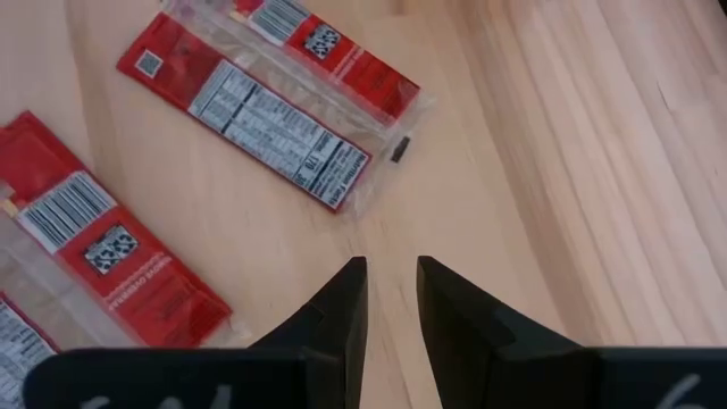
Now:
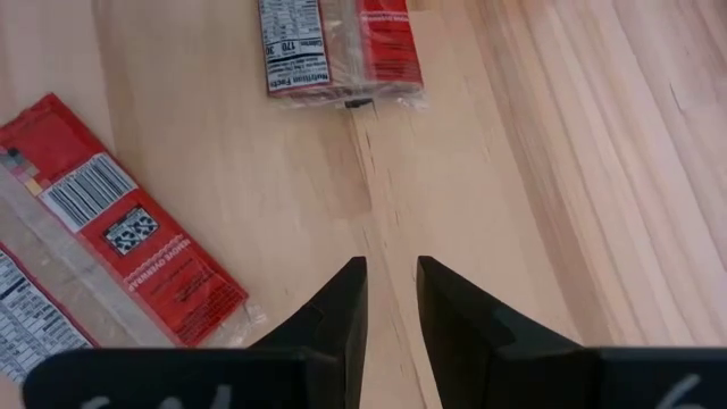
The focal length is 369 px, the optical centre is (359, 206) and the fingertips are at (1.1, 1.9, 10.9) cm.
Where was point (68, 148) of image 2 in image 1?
[45, 167]
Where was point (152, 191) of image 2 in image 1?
[132, 208]
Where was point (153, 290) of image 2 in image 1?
[134, 309]
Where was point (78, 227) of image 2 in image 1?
[56, 248]
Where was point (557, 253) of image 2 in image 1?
[546, 257]
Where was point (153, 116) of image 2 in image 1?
[133, 133]
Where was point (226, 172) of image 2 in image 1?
[208, 188]
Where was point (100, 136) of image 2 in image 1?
[79, 155]
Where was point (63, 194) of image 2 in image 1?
[40, 215]
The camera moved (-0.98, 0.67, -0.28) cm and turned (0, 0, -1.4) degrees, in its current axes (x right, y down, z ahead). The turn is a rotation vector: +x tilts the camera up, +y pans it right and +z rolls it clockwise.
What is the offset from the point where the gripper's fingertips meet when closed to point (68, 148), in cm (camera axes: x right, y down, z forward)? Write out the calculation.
Match in image 1: (45, 167)
Lens distortion: small
Corrected for the turn = (45, 167) rotated by (0, 0, 1.4) degrees = (46, 159)
Disparity in x = 46 - 68 = -22 px
Pixels from centre = 46 - 359 = -313 px
Depth = (focal length * move right - pixels from centre * move ahead) / disparity = (369 * (-0.98) - (-313) * (-0.28)) / (-22) = (-361.62 - 87.64) / (-22) = -449.26 / (-22) = 20.4 cm
Right of the camera ~ -16.3 cm
Down from the camera ~ -3.3 cm
From the fingertips = (right, down, depth) - fingertips = (-16.3, -3.3, 20.4) - (1.1, 1.9, 10.9) = (-17.4, -5.2, 9.5) cm
Would the fingertips close on that exact spot? no
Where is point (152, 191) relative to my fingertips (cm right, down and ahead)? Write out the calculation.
Match in image 1: (132, 208)
Lens distortion: small
Corrected for the turn = (132, 208) rotated by (0, 0, 1.4) degrees = (132, 202)
Disparity in x = 132 - 152 = -20 px
Pixels from centre = 132 - 359 = -227 px
Depth = (focal length * move right - pixels from centre * move ahead) / disparity = (369 * (-0.98) - (-227) * (-0.28)) / (-20) = (-361.62 - 63.56) / (-20) = -425.18 / (-20) = 21.3 cm
Right of the camera ~ -12.1 cm
Down from the camera ~ -0.9 cm
From the fingertips = (right, down, depth) - fingertips = (-12.1, -0.9, 21.3) - (1.1, 1.9, 10.9) = (-13.2, -2.8, 10.4) cm
Would the fingertips close on that exact spot? no
